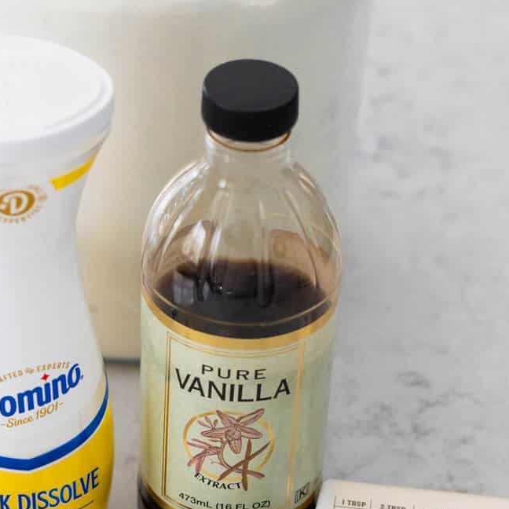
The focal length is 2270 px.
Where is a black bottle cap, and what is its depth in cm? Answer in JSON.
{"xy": [250, 100], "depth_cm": 71.9}
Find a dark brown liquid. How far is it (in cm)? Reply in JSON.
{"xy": [238, 318], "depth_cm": 74.9}
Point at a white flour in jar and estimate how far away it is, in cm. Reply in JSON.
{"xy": [155, 23], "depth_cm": 79.5}
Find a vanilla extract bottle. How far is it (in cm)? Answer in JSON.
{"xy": [237, 326], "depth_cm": 74.9}
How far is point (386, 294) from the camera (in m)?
0.955
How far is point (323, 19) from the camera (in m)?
0.825
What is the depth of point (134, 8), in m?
0.791
